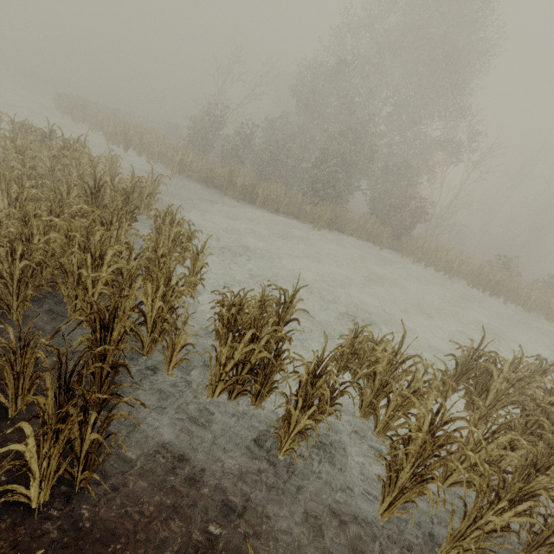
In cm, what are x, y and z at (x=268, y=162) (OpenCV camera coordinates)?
(-72, -1001, 2417)

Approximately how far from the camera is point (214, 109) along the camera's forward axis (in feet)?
84.7

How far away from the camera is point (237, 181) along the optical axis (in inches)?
699

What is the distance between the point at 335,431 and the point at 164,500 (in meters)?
2.82

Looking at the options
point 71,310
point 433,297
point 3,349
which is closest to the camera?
point 3,349

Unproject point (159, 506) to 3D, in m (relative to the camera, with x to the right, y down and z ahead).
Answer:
(-1.27, 2.48, 2.99)

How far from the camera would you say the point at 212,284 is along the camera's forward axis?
25.5 feet

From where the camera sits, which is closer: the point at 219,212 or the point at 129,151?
the point at 219,212

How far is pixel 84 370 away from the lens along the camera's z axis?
2789 mm

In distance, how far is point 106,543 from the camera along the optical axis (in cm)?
261

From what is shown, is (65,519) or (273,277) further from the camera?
(273,277)

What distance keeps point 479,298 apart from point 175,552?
2047cm

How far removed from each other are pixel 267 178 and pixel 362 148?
826 cm

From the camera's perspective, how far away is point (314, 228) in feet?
61.7

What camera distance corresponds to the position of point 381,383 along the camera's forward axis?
4.78 meters

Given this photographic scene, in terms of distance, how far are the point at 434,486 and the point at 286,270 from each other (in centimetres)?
752

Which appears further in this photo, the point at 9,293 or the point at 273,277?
the point at 273,277

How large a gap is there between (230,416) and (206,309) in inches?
113

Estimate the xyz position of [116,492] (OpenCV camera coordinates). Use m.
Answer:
(-1.73, 2.32, 2.98)

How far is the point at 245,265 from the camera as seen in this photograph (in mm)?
9727

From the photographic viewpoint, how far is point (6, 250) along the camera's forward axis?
4082 millimetres

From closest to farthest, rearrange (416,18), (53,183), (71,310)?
1. (71,310)
2. (53,183)
3. (416,18)
